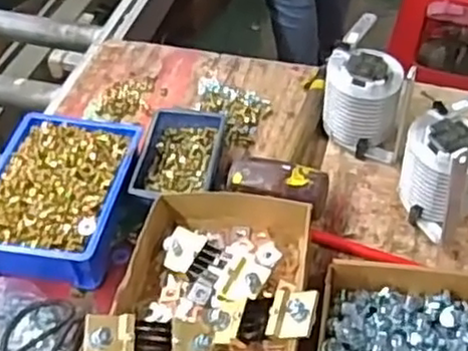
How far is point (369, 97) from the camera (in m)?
0.867
